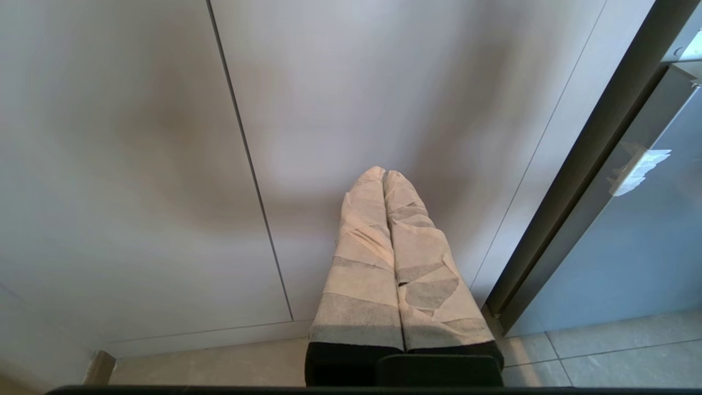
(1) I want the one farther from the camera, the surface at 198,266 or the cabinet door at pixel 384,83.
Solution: That would be the surface at 198,266.
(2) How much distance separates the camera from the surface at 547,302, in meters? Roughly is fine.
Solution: Somewhere near 0.86 meters.
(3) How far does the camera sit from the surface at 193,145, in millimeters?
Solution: About 488 millimeters.
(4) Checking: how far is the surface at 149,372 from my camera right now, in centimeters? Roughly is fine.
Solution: 94 centimeters, roughly.
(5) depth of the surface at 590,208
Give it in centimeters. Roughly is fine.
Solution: I'd say 63 centimeters.
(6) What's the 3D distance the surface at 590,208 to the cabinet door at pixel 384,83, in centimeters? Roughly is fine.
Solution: Close to 44 centimeters.
